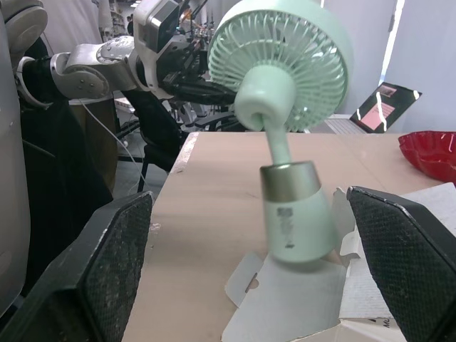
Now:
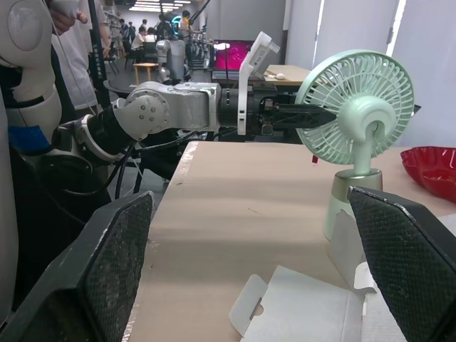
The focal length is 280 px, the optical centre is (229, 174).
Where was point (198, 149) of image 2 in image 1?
[199, 139]
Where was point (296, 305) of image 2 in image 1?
[290, 279]
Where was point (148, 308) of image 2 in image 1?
[149, 284]
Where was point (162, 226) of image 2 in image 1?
[163, 212]
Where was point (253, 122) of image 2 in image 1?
moved
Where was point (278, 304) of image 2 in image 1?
[273, 278]
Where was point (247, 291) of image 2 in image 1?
[243, 267]
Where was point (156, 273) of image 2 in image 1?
[157, 253]
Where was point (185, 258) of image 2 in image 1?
[185, 239]
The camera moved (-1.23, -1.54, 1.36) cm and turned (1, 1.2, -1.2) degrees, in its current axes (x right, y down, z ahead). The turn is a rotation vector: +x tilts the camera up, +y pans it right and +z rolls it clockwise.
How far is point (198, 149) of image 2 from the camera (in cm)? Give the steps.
Match in image 1: (199, 139)
Lens distortion: small
With the camera's turn undone = (199, 139) rotated by (-1, -1.2, 1.2) degrees = (194, 143)
Parallax in y = 143 - 149 = -6 px, too small to triangulate
Estimated depth ≈ 68.0 cm
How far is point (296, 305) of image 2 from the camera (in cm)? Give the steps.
Match in image 1: (290, 279)
Lens distortion: small
With the camera's turn undone = (290, 279) rotated by (-1, -1.2, 1.2) degrees = (282, 285)
Parallax in y = 285 - 305 = -20 px
Pixels from centre = 285 - 174 = 111 px
Depth = (focal length * move down - pixels from centre * move ahead) / parallax = (280 * (-1.54) - 111 * 1.36) / (-20) = (-431.2 - 150.96) / (-20) = -582.16 / (-20) = 29.1 cm
